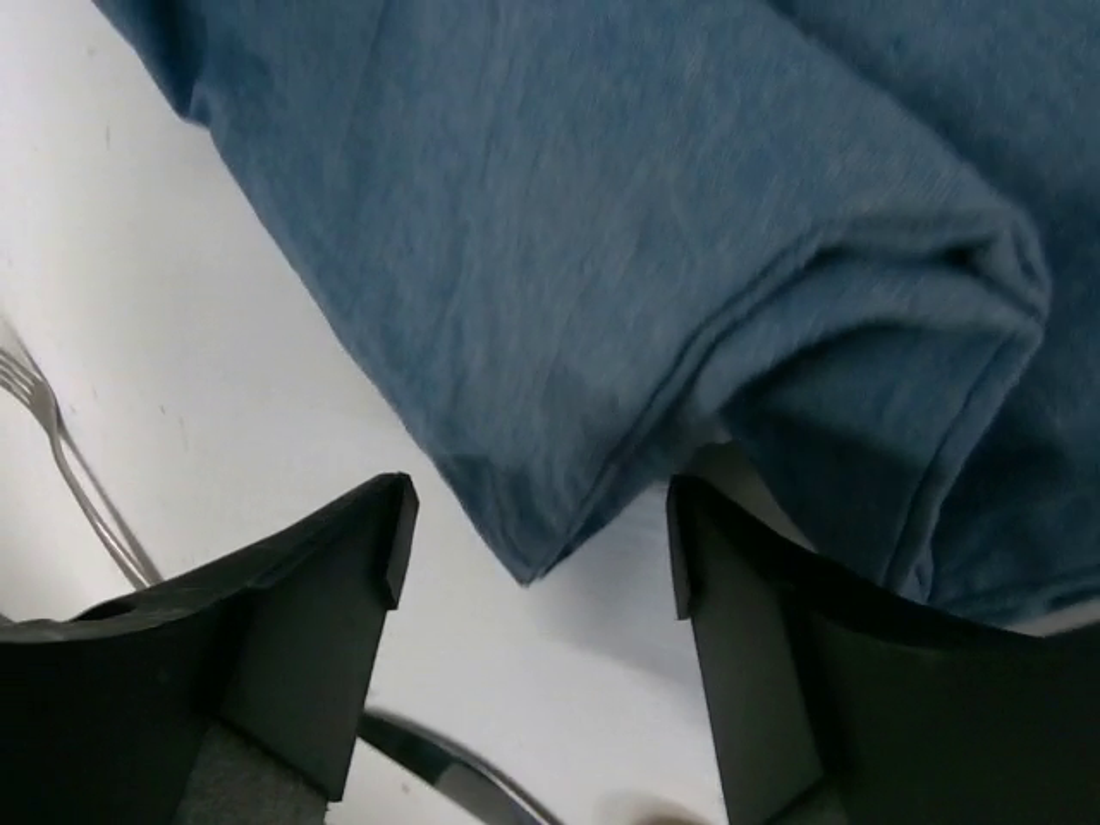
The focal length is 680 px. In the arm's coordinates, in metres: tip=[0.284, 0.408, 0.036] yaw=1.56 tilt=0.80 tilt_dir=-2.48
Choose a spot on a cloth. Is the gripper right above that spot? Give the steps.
Cloth: pixel (609, 236)
Going straight down, the gripper lands at: (546, 489)
Error right in the image ≈ 0.014 m
Error up in the image ≈ 0.055 m
Image right, in the arm's axes = (cos(yaw), sin(yaw)) = (cos(1.56), sin(1.56)) = (0.011, 1.000)
Image up, in the arm's axes = (-sin(yaw), cos(yaw)) = (-1.000, 0.011)
Move = error right × image right + error up × image up = 0.014 × (0.011, 1.000) + 0.055 × (-1.000, 0.011) = (-0.055, 0.015) m
Goal = tip + move = (0.284, 0.408) + (-0.055, 0.015) = (0.229, 0.423) m
Length of the move = √((-0.055)² + 0.015²) = 0.057 m
Lined up (within 0.02 m)? 0.057 ≥ 0.02, so no
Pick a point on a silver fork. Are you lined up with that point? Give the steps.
Silver fork: pixel (21, 378)
Going straight down, the gripper lands at: (546, 489)
Error right in the image ≈ -0.307 m
Error up in the image ≈ -0.014 m, after correcting for the viewing angle (in raw pixels, the point is above the landing spot)
Image right, in the arm's axes = (cos(yaw), sin(yaw)) = (cos(1.56), sin(1.56)) = (0.011, 1.000)
Image up, in the arm's axes = (-sin(yaw), cos(yaw)) = (-1.000, 0.011)
Move = error right × image right + error up × image up = -0.307 × (0.011, 1.000) + (-0.014) × (-1.000, 0.011) = (0.011, -0.307) m
Goal = tip + move = (0.284, 0.408) + (0.011, -0.307) = (0.295, 0.101) m
Length of the move = √(0.011² + (-0.307)²) = 0.307 m
Lined up (within 0.02 m)? 0.307 ≥ 0.02, so no
